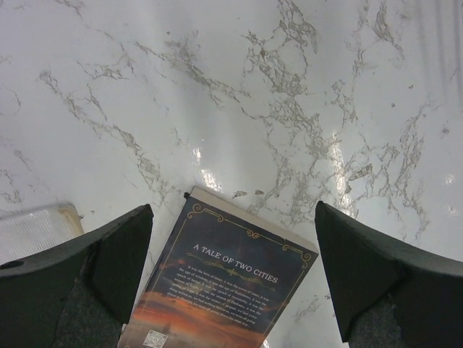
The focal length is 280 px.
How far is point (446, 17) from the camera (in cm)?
25.5
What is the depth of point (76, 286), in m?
0.078
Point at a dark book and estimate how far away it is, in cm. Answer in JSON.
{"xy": [230, 268], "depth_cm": 29.1}
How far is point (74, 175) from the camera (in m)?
0.294
